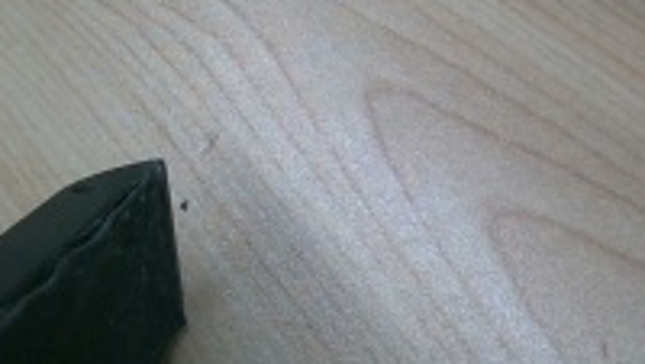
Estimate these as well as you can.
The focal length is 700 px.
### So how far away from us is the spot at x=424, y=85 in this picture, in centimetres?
The depth is 11.2 cm.

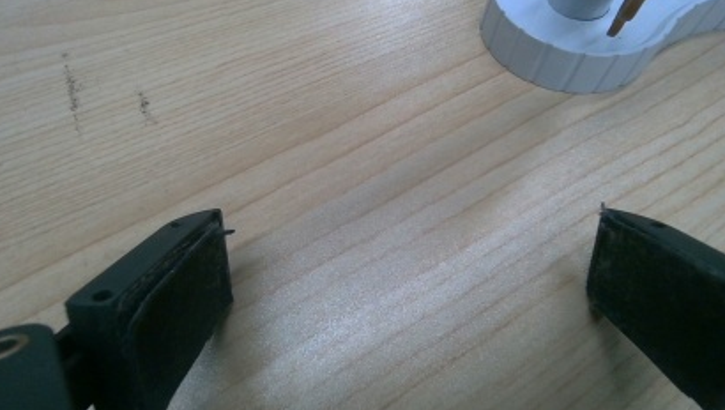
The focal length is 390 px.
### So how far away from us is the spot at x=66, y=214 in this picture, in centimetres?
The depth is 10.7 cm.

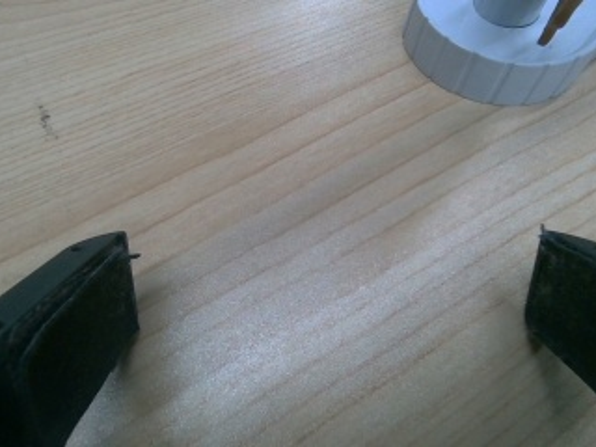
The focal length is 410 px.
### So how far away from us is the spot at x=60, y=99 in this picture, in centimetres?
The depth is 12.4 cm.

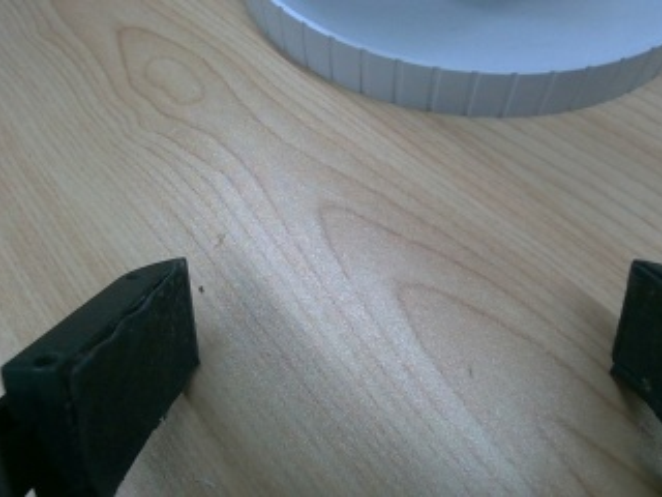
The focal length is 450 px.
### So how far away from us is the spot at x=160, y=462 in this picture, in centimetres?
The depth is 9.0 cm.

